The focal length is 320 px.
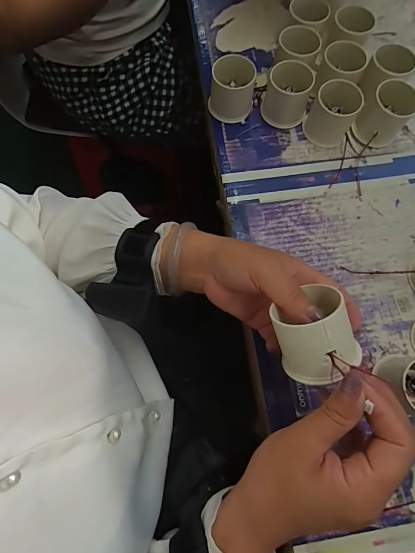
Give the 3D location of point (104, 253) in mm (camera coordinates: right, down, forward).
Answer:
(-95, -21, 301)

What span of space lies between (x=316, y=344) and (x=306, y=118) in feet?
1.034

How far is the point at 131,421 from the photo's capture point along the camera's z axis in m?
0.252

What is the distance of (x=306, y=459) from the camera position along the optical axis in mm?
189

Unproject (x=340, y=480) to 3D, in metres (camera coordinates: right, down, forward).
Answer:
(0.073, 0.112, 0.179)

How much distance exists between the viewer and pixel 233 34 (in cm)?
45.6

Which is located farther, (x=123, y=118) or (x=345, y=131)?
(x=123, y=118)

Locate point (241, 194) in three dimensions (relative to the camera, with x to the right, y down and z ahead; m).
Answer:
(0.040, -0.096, 0.381)

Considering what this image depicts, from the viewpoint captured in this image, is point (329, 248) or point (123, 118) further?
point (123, 118)

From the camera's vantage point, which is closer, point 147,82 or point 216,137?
point 216,137

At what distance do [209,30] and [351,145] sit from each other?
0.261 meters

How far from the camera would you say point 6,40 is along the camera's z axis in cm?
45.2

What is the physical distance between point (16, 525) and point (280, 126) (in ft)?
1.447

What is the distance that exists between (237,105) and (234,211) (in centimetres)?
13.7

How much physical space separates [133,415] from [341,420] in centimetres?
15.5

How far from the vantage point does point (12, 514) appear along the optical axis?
166mm

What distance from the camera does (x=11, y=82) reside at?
0.743 metres

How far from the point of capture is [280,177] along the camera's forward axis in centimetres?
38.9

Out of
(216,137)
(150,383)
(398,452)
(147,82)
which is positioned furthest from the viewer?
(147,82)

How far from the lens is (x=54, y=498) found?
0.183 metres

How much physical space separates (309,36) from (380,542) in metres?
0.536

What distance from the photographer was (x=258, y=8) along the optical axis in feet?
1.506

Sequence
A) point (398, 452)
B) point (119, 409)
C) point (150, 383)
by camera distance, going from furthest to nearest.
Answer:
point (150, 383) → point (119, 409) → point (398, 452)
